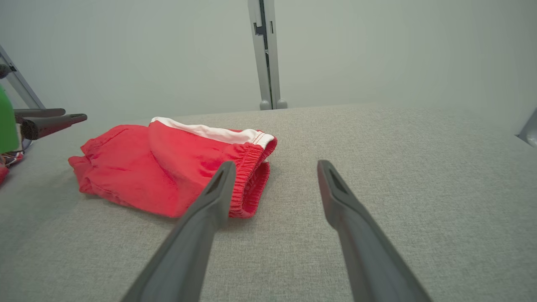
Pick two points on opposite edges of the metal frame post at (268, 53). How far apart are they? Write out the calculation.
True span ≈ 7.8 cm
Edges: (255, 55), (277, 53)
Span in the image = √((277 - 255)² + (55 - 53)²) = 22 px
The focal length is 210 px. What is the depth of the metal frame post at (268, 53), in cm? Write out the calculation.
Distance = focal length × true span / span in the image = 210 × 7.8 / 22 = 74.5 cm
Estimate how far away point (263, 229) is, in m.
0.215
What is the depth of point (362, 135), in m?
0.331
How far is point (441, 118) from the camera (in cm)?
35.9
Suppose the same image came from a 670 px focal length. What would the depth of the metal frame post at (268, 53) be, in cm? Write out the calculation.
Distance = focal length × true span / span in the image = 670 × 7.8 / 22 = 237.5 cm
